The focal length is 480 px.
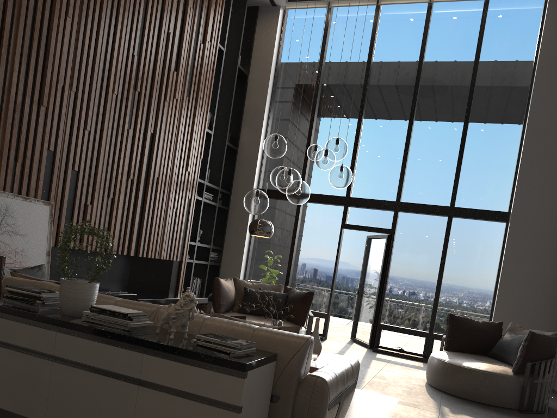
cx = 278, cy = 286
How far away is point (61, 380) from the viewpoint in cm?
259

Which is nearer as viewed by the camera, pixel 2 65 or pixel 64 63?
pixel 2 65

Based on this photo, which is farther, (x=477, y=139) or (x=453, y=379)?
(x=477, y=139)

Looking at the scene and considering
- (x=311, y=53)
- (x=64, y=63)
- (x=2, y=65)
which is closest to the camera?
(x=2, y=65)

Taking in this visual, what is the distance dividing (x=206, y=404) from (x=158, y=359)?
0.34m

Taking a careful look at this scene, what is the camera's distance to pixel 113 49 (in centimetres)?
531

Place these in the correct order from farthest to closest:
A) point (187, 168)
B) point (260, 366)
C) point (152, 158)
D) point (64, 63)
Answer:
point (187, 168) → point (152, 158) → point (64, 63) → point (260, 366)

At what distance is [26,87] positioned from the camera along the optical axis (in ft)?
14.4

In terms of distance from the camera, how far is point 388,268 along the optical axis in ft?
26.1

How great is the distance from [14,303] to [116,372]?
0.92 m

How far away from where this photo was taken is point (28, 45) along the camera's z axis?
4341 millimetres

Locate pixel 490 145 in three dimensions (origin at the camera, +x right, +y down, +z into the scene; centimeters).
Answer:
(335, -223, 751)

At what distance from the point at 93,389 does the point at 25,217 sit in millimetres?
2771

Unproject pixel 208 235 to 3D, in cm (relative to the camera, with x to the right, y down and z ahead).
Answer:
(-124, -89, 841)

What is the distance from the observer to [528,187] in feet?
23.2

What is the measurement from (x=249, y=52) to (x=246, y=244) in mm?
3485

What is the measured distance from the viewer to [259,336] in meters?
2.65

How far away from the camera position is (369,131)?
819cm

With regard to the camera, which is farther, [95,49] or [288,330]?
[95,49]

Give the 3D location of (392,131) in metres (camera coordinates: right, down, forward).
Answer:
(1.93, -2.62, 8.05)

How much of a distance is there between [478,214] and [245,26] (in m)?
5.35

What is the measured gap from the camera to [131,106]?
5743 millimetres

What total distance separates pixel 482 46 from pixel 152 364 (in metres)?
7.72
